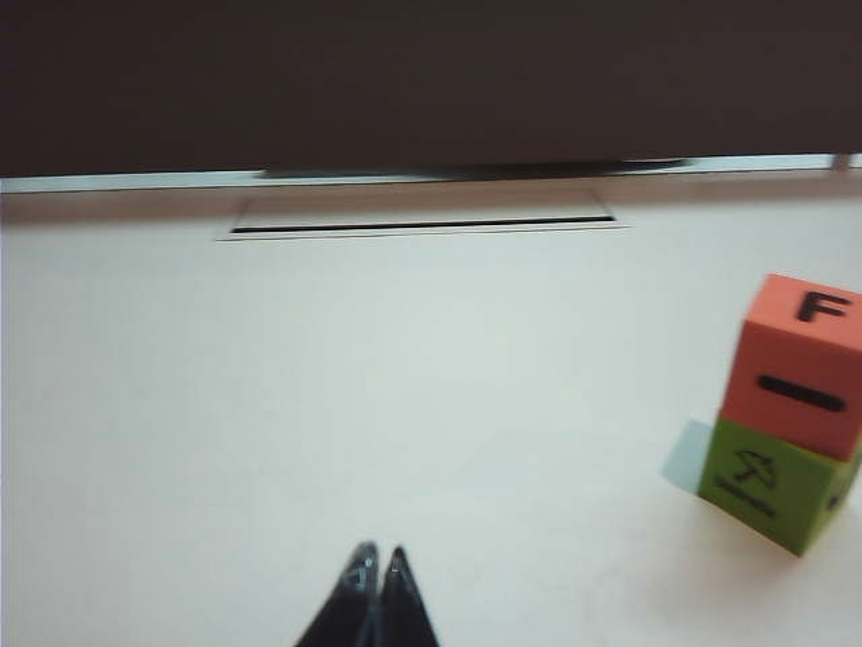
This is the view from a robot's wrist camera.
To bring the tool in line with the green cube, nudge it right.
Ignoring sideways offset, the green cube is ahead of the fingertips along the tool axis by 134 mm.
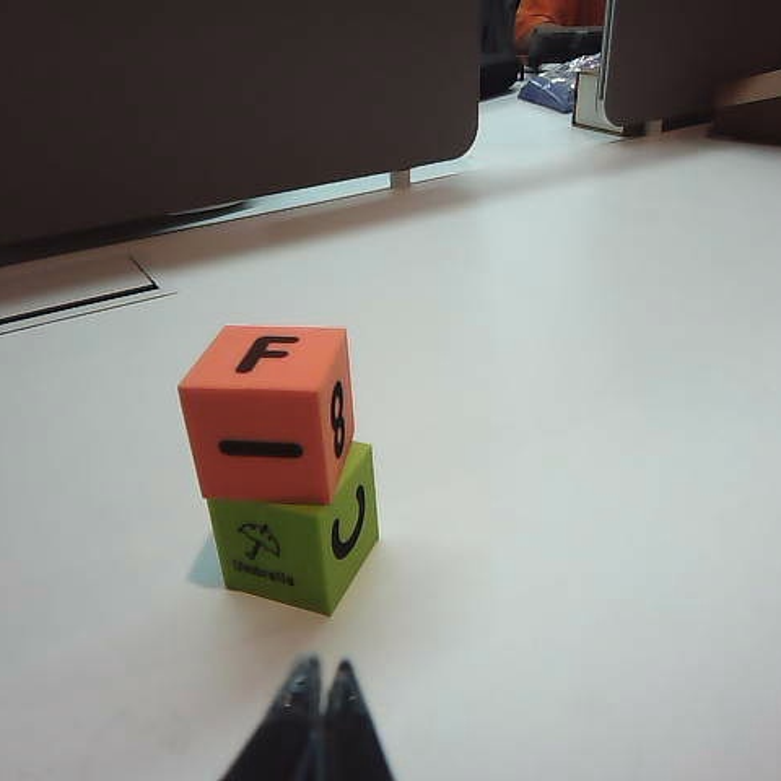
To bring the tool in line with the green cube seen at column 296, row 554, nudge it left.
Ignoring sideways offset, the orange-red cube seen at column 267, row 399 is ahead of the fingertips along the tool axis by 160 mm.
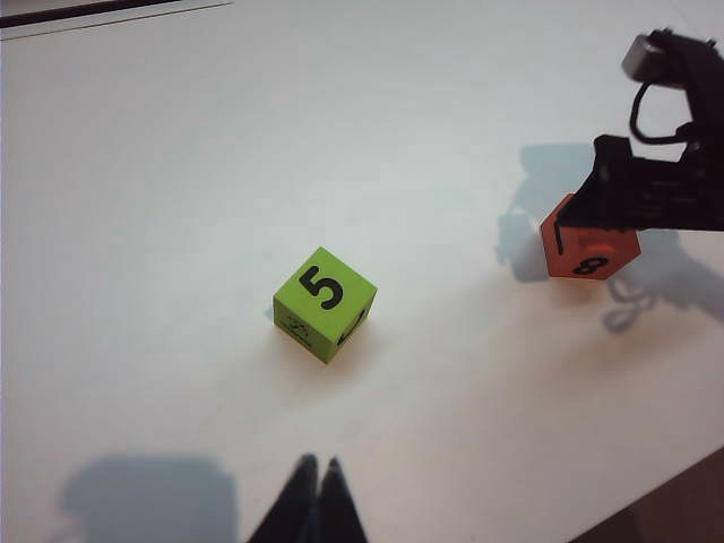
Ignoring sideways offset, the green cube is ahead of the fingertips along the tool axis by 223 mm.
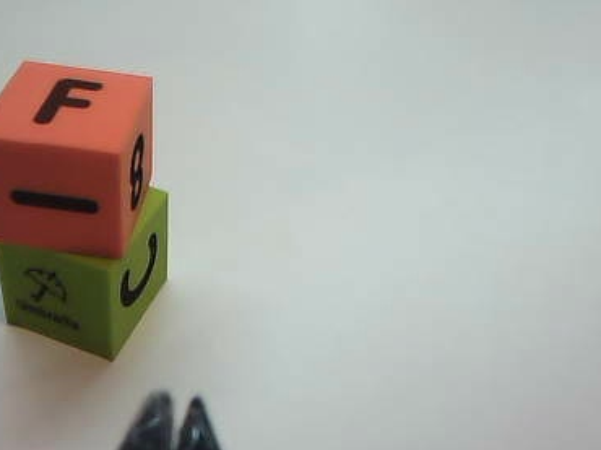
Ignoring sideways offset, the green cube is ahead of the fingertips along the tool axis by 151 mm.
